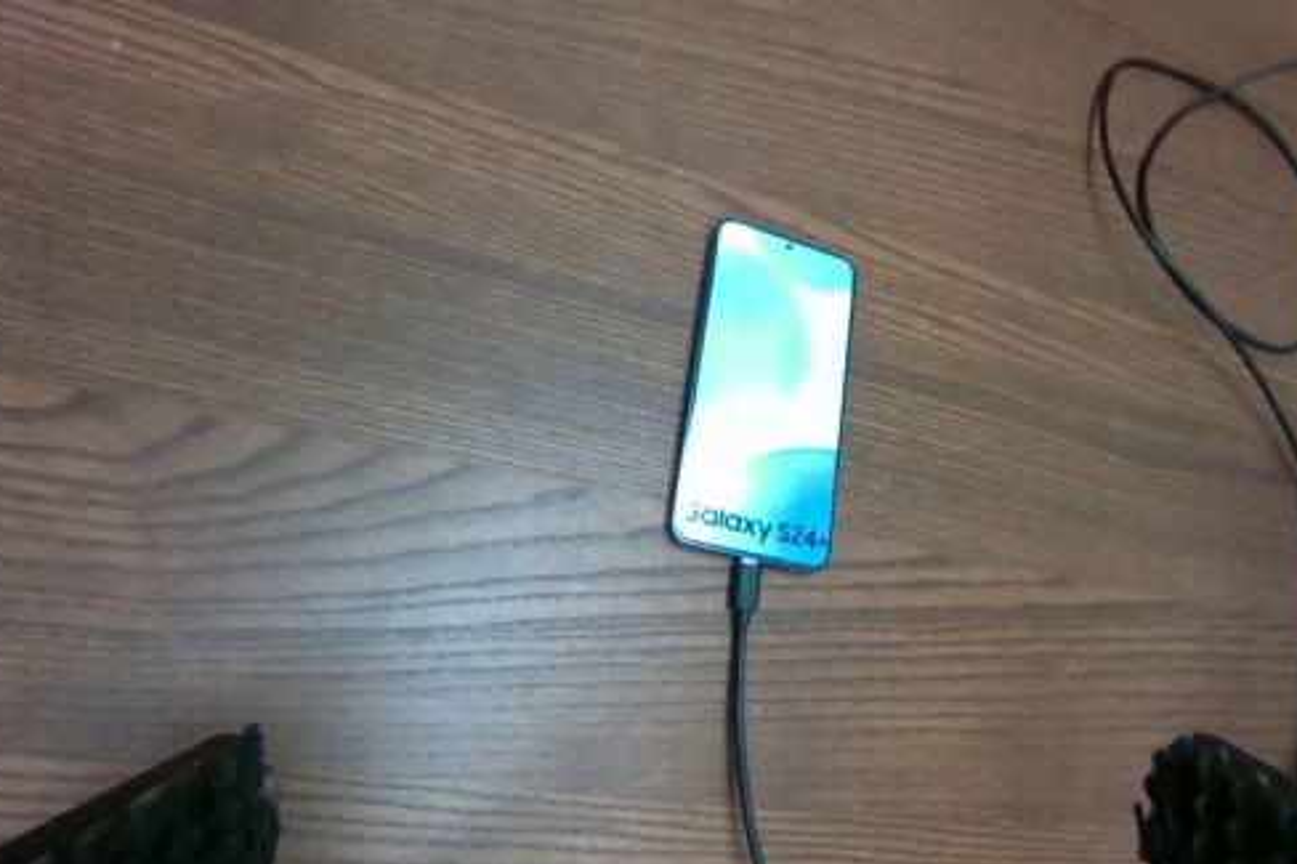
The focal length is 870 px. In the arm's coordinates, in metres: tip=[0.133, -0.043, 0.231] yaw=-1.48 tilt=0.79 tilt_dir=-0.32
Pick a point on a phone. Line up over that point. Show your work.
Phone: at (769, 389)
Going straight down, the gripper lands at: (424, 725)
Offset right in the image ≈ 0.138 m
Offset up in the image ≈ 0.147 m
Image right, in the arm's axes = (cos(yaw), sin(yaw)) = (cos(-1.48), sin(-1.48)) = (0.091, -0.996)
Image up, in the arm's axes = (-sin(yaw), cos(yaw)) = (0.996, 0.091)
Move = offset right * image right + offset up * image up = 0.138 * (0.091, -0.996) + 0.147 * (0.996, 0.091) = (0.159, -0.124) m
Goal = tip + move = (0.133, -0.043) + (0.159, -0.124) = (0.292, -0.167) m
Distance to move = sqrt(0.159^2 + (-0.124)^2) = 0.202 m
Lined up already (within 0.02 m)? 0.202 >= 0.02, so no
